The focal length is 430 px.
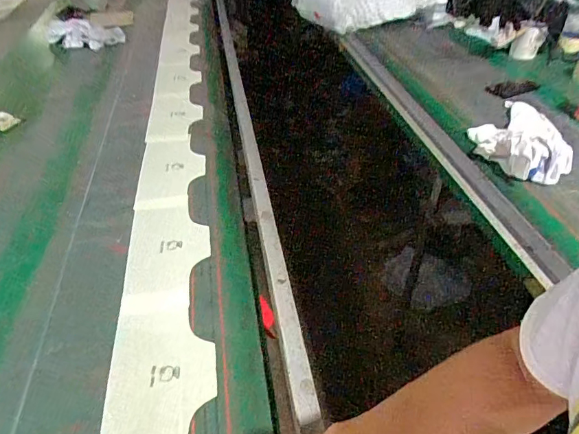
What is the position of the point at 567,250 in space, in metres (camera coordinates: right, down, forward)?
(0.499, 0.061, 0.788)

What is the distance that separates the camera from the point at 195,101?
1.236 m

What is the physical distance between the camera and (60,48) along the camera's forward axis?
1510 mm

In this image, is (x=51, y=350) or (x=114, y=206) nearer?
(x=51, y=350)

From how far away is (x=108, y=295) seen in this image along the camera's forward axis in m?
0.710

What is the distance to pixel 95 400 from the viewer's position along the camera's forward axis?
0.572 meters

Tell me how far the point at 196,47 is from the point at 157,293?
1082 millimetres

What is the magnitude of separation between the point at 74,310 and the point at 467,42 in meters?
1.644

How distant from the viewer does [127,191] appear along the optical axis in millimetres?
937

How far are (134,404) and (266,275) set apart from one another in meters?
0.305

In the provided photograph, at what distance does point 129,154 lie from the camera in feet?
3.362

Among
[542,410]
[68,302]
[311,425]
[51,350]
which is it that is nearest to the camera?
[542,410]

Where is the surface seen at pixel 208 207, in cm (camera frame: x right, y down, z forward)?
(-17.0, -2.1, 88.1)

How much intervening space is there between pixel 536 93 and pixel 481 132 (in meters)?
0.386

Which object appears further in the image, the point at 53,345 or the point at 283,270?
the point at 283,270

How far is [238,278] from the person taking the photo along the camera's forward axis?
2.497 feet

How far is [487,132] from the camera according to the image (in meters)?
1.053

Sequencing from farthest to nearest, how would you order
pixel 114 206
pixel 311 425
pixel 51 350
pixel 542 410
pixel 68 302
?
pixel 114 206 → pixel 68 302 → pixel 51 350 → pixel 311 425 → pixel 542 410

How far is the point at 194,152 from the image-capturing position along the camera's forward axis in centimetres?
105.0

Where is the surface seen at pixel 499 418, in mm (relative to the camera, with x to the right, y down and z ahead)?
(195, 188, 405)

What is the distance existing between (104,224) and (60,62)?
1028 millimetres

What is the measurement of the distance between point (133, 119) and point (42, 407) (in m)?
0.806
